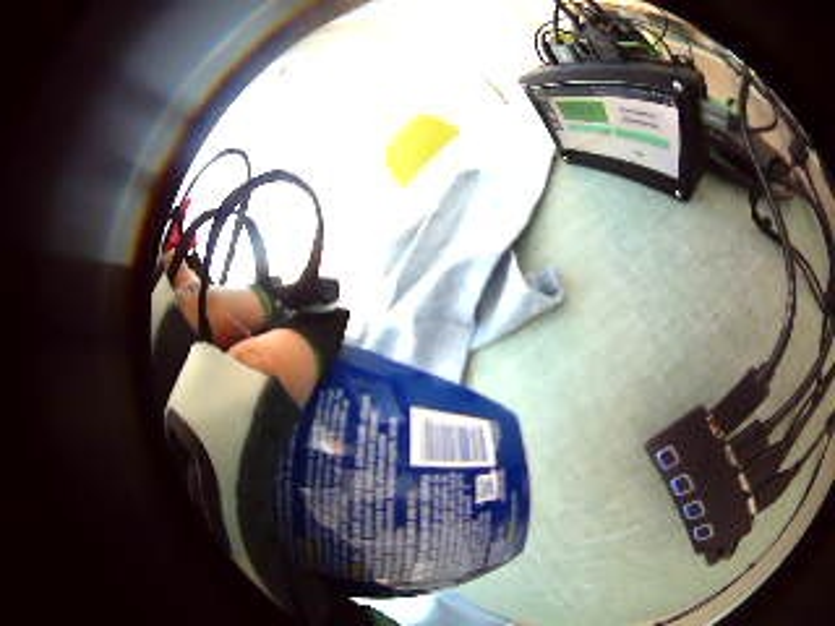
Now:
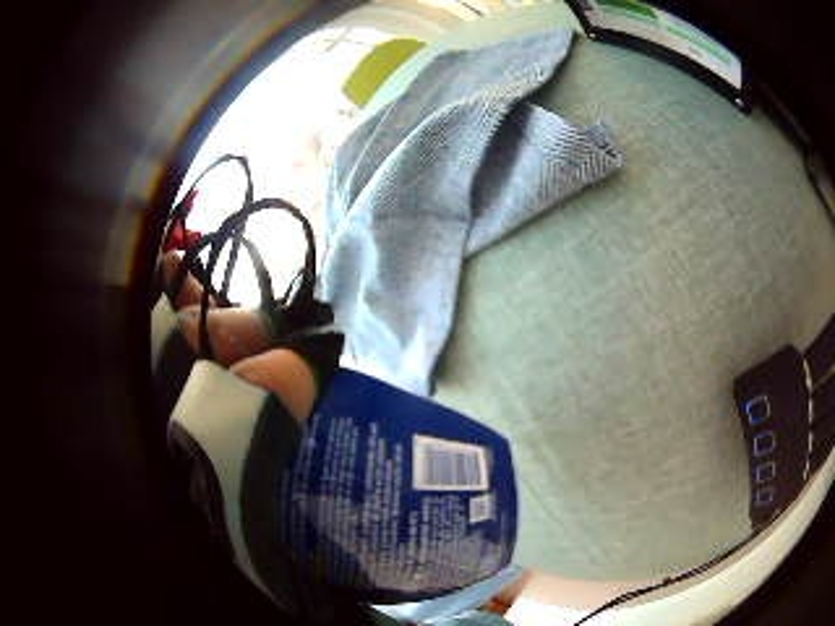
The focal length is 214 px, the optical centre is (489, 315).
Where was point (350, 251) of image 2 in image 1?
[392, 335]
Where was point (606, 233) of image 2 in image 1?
[552, 342]
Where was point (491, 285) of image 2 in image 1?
[485, 371]
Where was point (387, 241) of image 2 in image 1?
[420, 335]
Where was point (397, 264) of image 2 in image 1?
[426, 350]
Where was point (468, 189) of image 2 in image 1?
[473, 309]
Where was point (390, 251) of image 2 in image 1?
[422, 342]
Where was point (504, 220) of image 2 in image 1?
[493, 331]
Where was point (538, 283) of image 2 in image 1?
[512, 371]
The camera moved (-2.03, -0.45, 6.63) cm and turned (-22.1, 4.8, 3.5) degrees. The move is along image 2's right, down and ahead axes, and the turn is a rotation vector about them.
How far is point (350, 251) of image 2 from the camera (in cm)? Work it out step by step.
In image 1: (392, 335)
Lens distortion: too large to triangulate
Depth ≈ 13.7 cm
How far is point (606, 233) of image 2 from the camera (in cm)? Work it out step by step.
In image 1: (552, 342)
Lens distortion: too large to triangulate
Depth ≈ 8.4 cm
